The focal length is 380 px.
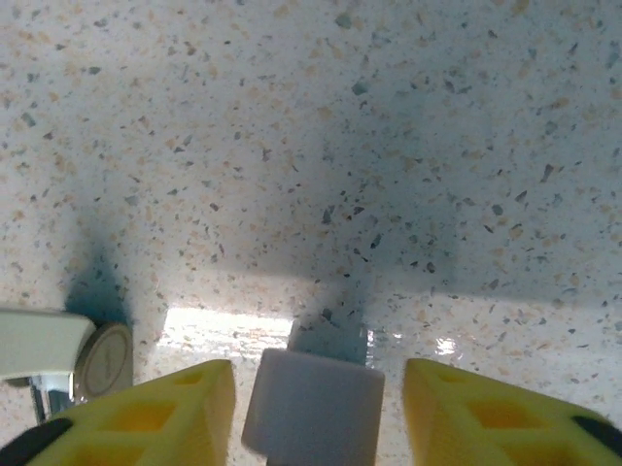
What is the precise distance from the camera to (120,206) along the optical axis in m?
0.121

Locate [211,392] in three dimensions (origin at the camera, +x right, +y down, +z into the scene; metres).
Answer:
(-0.020, 0.031, 0.075)

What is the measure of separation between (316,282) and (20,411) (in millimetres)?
135

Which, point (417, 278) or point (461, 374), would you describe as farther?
point (417, 278)

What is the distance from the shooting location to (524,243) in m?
0.107

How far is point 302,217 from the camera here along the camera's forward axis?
11.4 centimetres

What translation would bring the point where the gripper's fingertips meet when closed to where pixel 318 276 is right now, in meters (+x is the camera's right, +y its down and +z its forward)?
(0.000, -0.022, 0.025)

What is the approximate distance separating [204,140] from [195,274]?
4.3 centimetres

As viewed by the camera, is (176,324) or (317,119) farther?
(176,324)

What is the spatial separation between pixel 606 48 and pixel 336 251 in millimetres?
86

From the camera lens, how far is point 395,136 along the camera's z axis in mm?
105

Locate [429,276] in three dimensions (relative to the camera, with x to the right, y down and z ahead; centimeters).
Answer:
(3.5, 1.2, 11.4)

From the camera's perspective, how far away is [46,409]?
12.3 cm

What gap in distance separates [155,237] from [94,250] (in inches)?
0.91

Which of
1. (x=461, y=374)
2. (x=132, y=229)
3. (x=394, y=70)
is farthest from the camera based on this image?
(x=132, y=229)

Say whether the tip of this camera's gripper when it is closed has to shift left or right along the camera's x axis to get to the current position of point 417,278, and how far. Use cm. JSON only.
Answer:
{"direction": "right", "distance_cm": 3.0}

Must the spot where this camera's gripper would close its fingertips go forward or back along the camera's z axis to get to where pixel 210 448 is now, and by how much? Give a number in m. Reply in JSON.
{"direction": "back", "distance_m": 0.019}

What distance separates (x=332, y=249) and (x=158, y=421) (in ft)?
0.212

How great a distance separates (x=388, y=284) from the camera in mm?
116

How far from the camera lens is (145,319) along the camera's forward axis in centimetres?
13.2

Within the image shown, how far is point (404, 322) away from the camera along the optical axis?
0.119 metres

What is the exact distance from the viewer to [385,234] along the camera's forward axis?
112 mm

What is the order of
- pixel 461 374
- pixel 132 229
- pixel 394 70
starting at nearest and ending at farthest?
pixel 461 374, pixel 394 70, pixel 132 229

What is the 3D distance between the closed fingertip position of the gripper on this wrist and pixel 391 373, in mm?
41

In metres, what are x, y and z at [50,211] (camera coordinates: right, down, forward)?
(-0.087, -0.009, 0.125)

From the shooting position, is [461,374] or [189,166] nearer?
[461,374]
